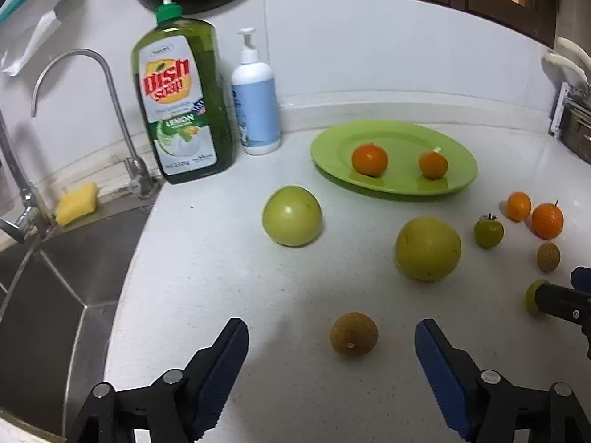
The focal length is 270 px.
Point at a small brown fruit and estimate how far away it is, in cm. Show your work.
Position in the image: (353, 333)
Opposite edges: (330, 339), (377, 330)
Apparent size = √((377 - 330)² + (339 - 330)²) = 48 px
Actual size ≈ 2.9 cm
Distance = focal length · actual size / apparent size = 270 · 2.9 / 48 = 16.3 cm
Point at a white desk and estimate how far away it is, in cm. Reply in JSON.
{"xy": [290, 415], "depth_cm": 13.9}
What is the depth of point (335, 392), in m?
0.149
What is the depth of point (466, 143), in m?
0.411
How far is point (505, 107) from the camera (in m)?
0.476
